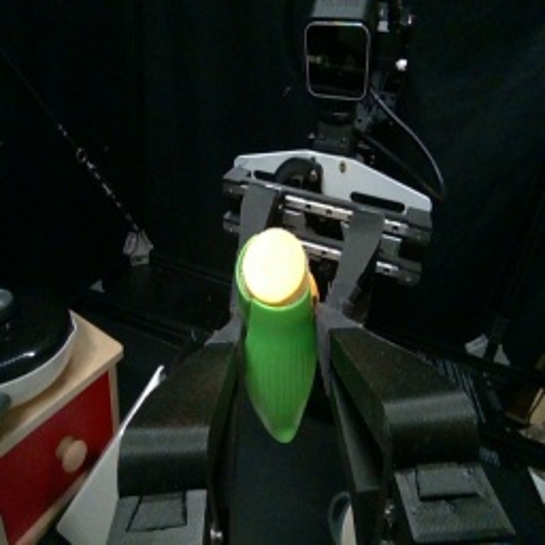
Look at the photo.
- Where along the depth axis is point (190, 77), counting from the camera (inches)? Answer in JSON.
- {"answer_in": 25.0}
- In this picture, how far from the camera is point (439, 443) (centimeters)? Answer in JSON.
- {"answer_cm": 7.1}
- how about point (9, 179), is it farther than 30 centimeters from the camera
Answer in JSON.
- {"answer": true}
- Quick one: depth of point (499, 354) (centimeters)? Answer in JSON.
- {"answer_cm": 56.8}
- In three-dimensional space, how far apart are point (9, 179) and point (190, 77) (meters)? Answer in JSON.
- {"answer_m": 0.326}
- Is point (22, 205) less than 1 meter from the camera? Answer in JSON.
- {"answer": true}
